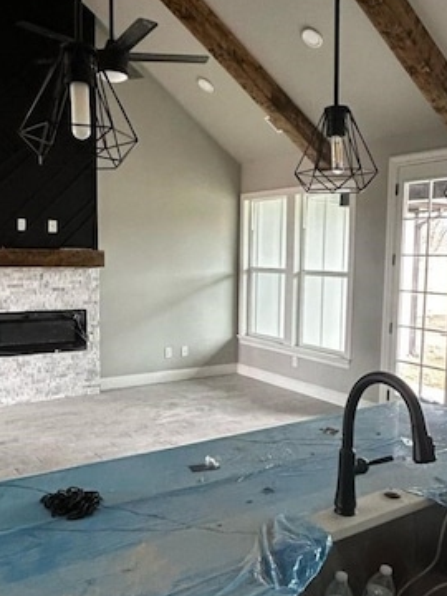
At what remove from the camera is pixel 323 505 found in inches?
61.5

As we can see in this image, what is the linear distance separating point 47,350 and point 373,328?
318cm

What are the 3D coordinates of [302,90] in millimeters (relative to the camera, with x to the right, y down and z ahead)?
(694, -1793, 5299)

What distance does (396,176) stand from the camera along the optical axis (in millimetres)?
5334

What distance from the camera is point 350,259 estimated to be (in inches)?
233

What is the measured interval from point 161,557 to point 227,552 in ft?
0.47

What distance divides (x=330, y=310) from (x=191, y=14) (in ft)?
10.1

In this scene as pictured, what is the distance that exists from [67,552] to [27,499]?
1.09ft

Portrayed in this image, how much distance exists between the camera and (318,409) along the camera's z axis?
5.90 metres

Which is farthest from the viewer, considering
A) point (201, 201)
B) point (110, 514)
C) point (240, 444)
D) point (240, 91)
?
point (201, 201)

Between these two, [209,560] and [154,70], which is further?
[154,70]

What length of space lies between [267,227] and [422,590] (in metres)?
5.71

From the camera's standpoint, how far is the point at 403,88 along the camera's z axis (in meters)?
4.73

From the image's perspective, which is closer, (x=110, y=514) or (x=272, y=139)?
(x=110, y=514)

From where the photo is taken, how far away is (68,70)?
1644 millimetres

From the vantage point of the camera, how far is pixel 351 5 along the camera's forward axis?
13.7 ft

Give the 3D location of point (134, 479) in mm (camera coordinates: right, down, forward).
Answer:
(-252, 527, 1758)

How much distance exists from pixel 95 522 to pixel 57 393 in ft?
16.1

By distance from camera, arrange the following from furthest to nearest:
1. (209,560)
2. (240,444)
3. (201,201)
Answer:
(201,201), (240,444), (209,560)

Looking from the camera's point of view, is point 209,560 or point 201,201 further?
point 201,201

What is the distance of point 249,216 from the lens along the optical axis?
7.34 meters

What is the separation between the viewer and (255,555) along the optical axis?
129 centimetres

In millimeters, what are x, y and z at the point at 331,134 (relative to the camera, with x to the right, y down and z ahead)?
(344, -507, 1905)
